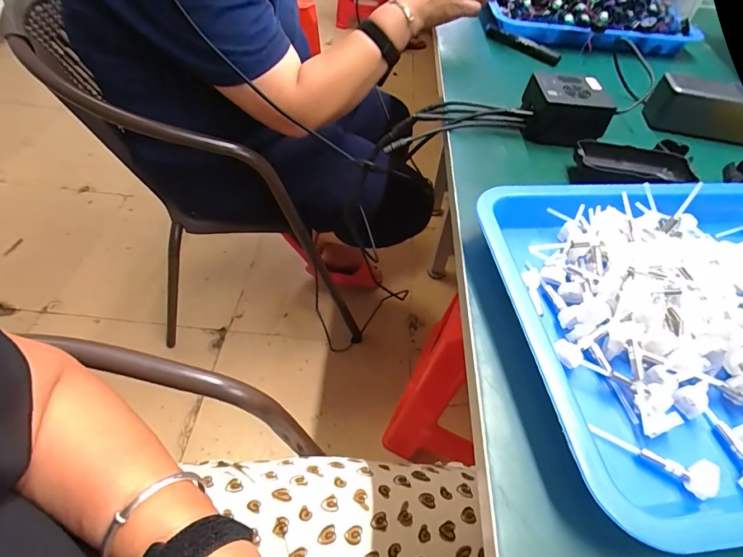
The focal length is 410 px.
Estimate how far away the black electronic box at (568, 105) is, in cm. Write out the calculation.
Edges: (520, 108), (616, 108)
Real span ~ 10.5 cm
Span in pixels = 616 - 520 = 96 px
Distance = focal length * real span / span in pixels = 410 * 10.5 / 96 = 44.8 cm
